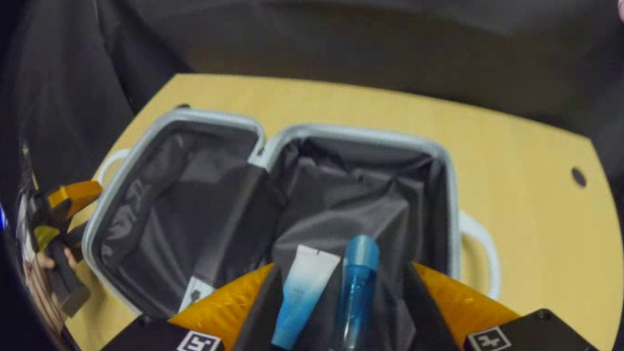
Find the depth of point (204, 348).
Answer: roughly 7.3 centimeters
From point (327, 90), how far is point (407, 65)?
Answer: roughly 17.8 centimeters
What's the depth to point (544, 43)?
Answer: roughly 40.9 centimeters
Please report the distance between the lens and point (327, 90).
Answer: roughly 57.8 centimeters
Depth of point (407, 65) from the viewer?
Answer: roughly 56.0 centimeters
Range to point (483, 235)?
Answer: roughly 34.6 centimeters
